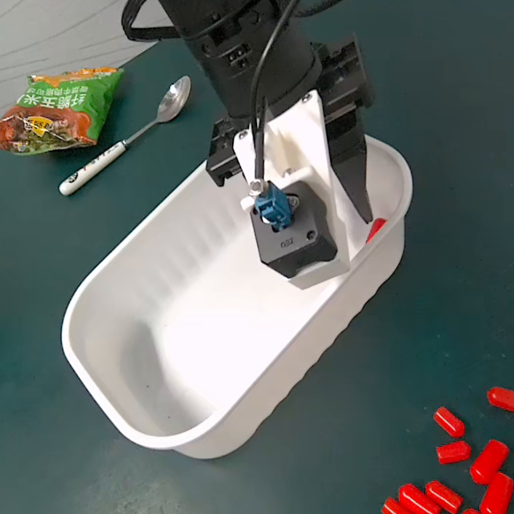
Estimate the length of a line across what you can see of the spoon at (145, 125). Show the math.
Actual span ≈ 18.8 cm
Opposite edges: (66, 195), (191, 85)
Span in pixels = √((191 - 66)² + (195 - 85)²) = 167 px
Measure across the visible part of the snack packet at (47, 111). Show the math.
Actual span ≈ 12.4 cm
Opposite edges: (0, 118), (110, 104)
Span in pixels = √((110 - 0)² + (118 - 104)²) = 111 px
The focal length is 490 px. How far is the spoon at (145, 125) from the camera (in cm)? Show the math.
Depth = focal length · actual span / span in pixels = 490 · 18.8 / 167 = 55.2 cm
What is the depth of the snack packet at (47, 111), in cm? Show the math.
Depth = focal length · actual span / span in pixels = 490 · 12.4 / 111 = 54.7 cm
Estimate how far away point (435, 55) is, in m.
0.494
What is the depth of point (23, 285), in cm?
50.0
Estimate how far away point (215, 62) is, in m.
0.251
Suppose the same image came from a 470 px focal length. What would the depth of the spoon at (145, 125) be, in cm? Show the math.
Depth = focal length · actual span / span in pixels = 470 · 18.8 / 167 = 52.9 cm
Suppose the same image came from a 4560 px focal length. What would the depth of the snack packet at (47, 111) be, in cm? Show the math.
Depth = focal length · actual span / span in pixels = 4560 · 12.4 / 111 = 509.4 cm
